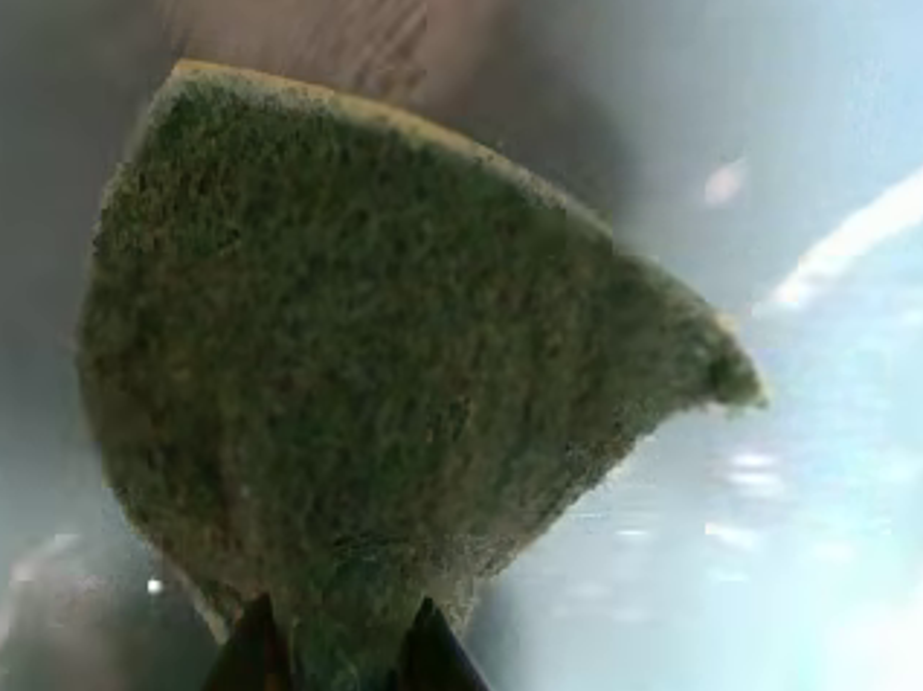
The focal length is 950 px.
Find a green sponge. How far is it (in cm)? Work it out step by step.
Position in the image: (387, 355)
Opposite edges: (112, 186), (513, 556)
Span in pixels = √((513 - 112)² + (556 - 186)²) = 546 px
Actual span ≈ 5.7 cm
Depth = focal length × actual span / span in pixels = 950 × 5.7 / 546 = 9.9 cm
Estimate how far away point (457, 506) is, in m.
0.10
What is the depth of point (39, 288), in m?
0.11
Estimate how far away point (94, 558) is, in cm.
12.0
